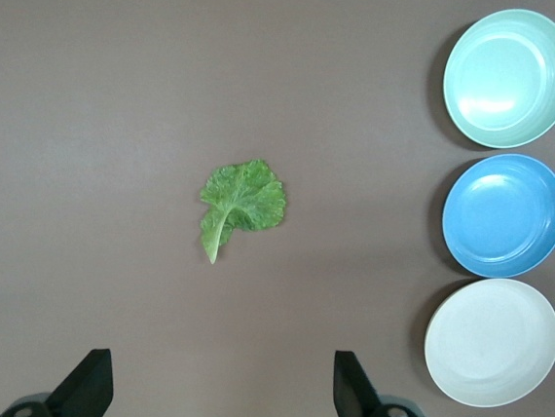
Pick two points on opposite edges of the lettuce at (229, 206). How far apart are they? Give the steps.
Physical size ≈ 14.0 cm
Edge pixels: (201, 224), (277, 178)
Apparent size = sqrt((277 - 201)^2 + (224 - 178)^2) = 89 px
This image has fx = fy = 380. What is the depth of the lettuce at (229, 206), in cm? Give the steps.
Depth = focal length * physical size / apparent size = 380 * 14.0 / 89 = 59.8 cm
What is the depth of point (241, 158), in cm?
59.4
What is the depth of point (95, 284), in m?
0.62
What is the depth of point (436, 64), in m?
0.58
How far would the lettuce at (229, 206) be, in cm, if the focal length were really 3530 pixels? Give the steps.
Depth = focal length * physical size / apparent size = 3530 * 14.0 / 89 = 555.3 cm
